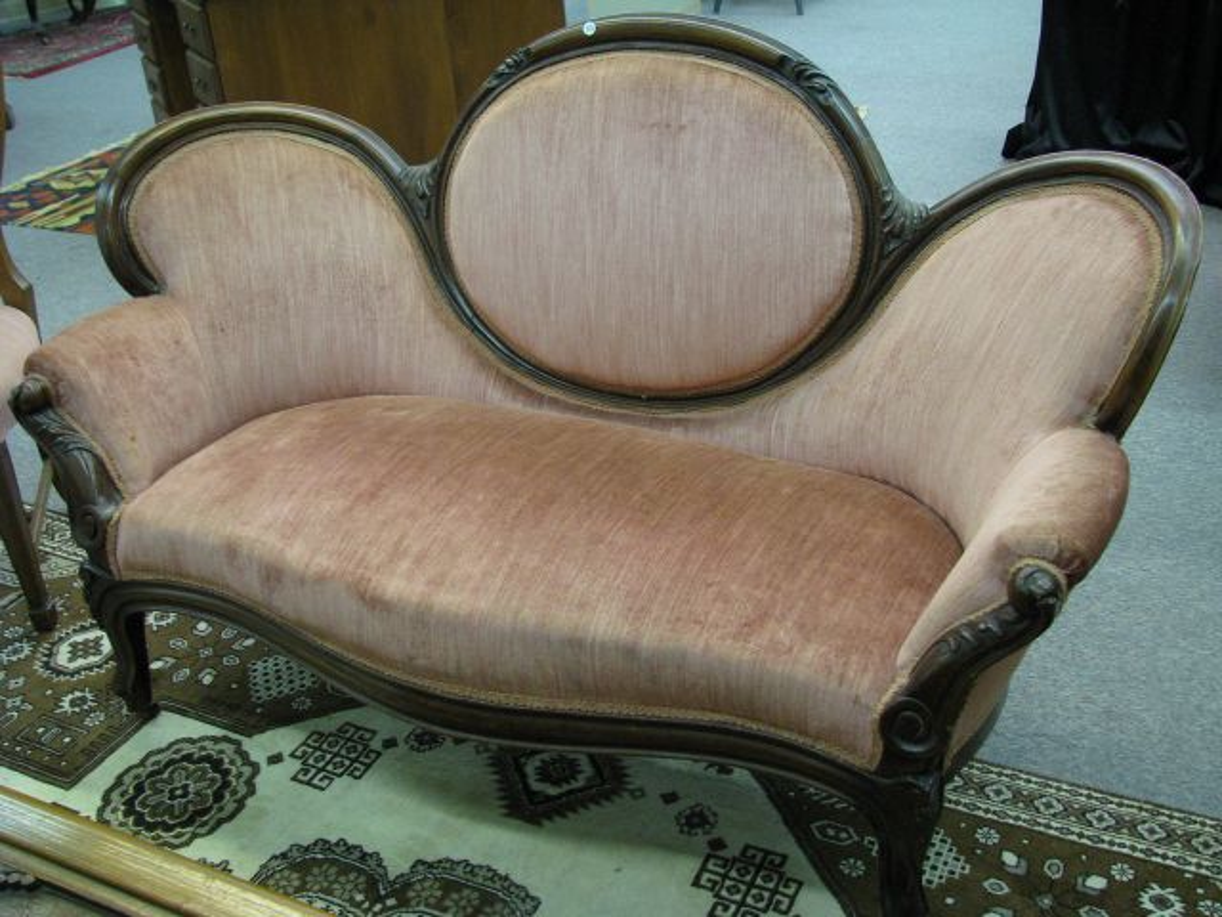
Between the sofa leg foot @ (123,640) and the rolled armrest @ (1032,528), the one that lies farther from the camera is the sofa leg foot.
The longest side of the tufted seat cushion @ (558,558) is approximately 3.8ft.
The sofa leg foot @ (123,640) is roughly 0.2ft across.
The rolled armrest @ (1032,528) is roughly 0.5ft across.
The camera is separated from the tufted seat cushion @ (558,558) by 9.6ft.
